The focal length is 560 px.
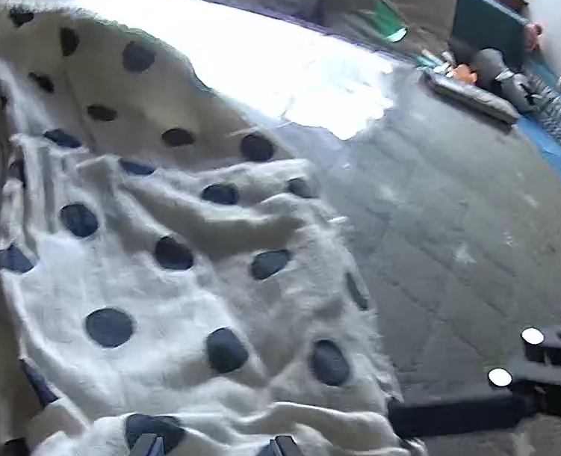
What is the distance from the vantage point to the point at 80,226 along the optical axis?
0.803ft

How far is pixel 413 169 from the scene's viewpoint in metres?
0.469

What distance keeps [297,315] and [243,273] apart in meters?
0.041

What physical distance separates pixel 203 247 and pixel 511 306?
23.2cm

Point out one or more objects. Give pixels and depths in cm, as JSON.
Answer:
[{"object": "table", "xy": [474, 205], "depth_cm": 47.3}]

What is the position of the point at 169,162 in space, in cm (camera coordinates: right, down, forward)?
(-6.3, -3.8, 31.4)

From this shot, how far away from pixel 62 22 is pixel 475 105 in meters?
0.565

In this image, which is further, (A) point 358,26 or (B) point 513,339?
(A) point 358,26

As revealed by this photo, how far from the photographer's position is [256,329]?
0.764 feet

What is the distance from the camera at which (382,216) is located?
0.380 metres

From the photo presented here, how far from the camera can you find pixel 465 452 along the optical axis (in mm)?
250

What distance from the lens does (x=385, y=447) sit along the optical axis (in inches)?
7.54

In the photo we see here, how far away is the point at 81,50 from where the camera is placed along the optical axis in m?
0.336

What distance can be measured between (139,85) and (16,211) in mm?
144

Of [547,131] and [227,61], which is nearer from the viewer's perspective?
[227,61]

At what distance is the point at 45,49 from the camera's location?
0.331 meters

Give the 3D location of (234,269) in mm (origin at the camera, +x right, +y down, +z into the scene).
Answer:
(-22, 20, 265)

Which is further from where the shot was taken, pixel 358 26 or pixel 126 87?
pixel 358 26
